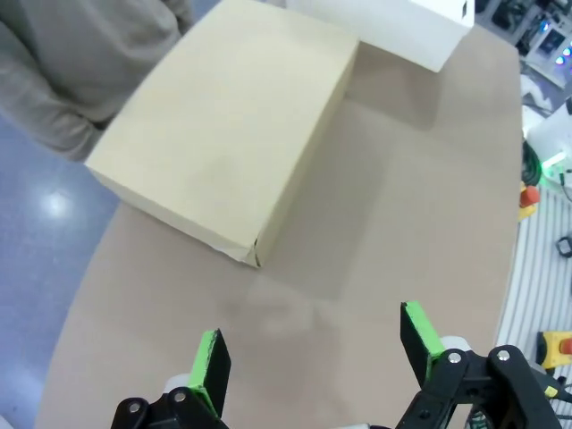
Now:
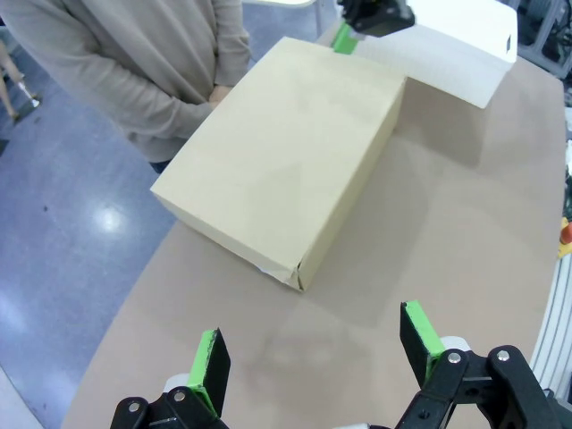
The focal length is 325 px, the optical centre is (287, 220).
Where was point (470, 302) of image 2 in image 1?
[433, 268]
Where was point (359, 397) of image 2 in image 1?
[328, 372]
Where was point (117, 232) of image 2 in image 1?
[64, 217]
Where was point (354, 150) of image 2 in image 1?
[307, 116]
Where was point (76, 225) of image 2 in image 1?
[22, 214]
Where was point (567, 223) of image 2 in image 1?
[524, 187]
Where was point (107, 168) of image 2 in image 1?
[49, 151]
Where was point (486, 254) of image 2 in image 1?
[446, 219]
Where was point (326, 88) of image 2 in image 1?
[275, 53]
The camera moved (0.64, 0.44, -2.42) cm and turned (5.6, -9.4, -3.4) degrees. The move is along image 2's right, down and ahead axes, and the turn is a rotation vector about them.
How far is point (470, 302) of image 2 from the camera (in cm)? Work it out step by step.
Same point in image 1: (433, 268)
Lens distortion: too large to triangulate
Estimated depth ≈ 40.8 cm
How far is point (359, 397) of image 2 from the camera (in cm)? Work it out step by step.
Same point in image 1: (328, 372)
Lens distortion: too large to triangulate
Estimated depth ≈ 37.8 cm
